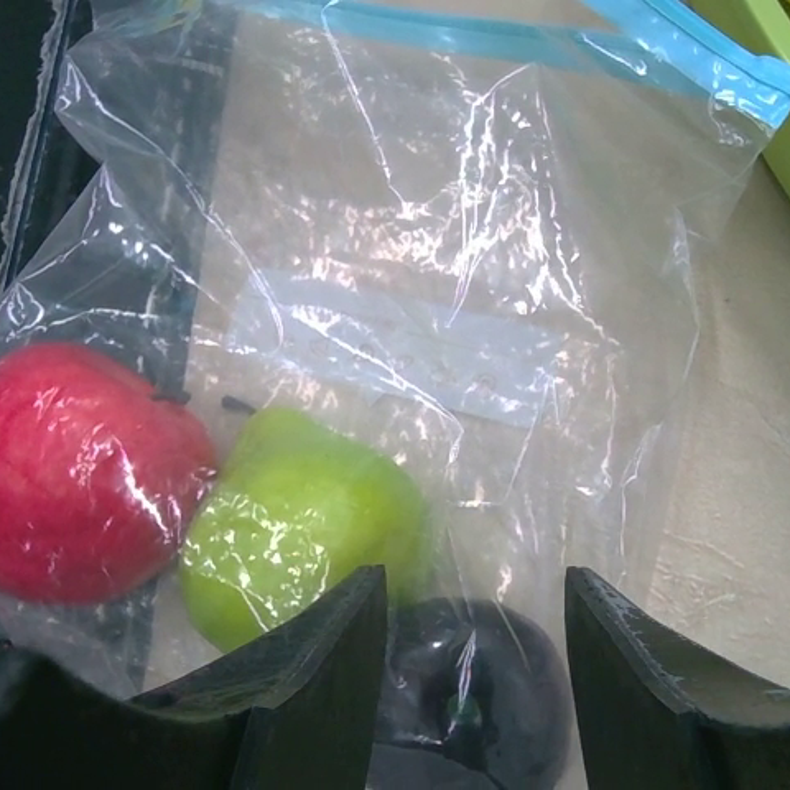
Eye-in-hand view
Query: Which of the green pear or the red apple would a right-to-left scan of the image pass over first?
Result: The green pear.
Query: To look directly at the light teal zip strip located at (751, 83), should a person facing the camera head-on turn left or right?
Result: Left.
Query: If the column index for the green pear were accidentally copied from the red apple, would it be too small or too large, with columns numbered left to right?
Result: Too small.
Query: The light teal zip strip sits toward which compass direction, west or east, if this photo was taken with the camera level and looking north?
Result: East.
